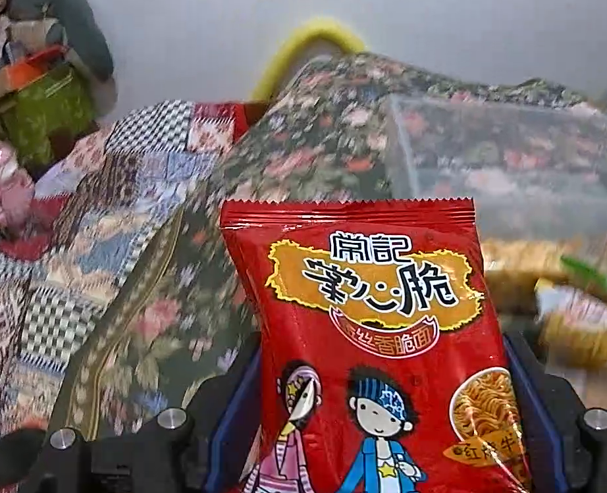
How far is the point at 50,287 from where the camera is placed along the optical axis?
53.0 centimetres

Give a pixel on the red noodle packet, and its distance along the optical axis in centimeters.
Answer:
(367, 356), 9.2 centimeters

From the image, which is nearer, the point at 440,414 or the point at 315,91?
the point at 440,414

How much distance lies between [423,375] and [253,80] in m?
1.550

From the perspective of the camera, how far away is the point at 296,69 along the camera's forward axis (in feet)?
4.651

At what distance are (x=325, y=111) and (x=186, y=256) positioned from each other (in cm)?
28.2

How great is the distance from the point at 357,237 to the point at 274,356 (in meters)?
0.042

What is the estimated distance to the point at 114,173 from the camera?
872 mm

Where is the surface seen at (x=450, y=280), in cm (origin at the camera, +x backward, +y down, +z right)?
(-10.5, 0.9, 4.0)

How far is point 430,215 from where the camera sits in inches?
4.77

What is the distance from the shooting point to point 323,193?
365 millimetres

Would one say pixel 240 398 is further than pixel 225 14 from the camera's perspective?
No

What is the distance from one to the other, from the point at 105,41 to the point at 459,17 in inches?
54.04

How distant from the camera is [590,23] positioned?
1.147 m

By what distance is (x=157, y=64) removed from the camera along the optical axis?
4.679 ft

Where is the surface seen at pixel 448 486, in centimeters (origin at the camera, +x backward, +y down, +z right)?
(-7.1, 5.2, 2.8)

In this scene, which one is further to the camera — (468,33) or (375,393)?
(468,33)

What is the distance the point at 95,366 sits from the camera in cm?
30.4
